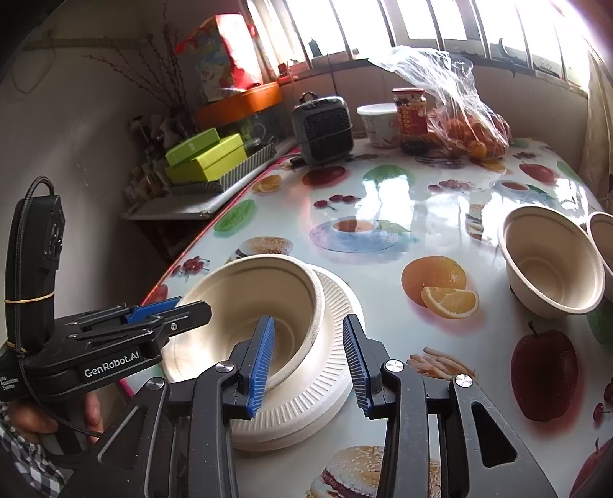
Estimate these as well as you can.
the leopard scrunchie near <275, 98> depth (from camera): not in frame
white tub in view: yes
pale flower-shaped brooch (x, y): no pale flower-shaped brooch in view
sensor-to-red-labelled jar distance: 35.1 centimeters
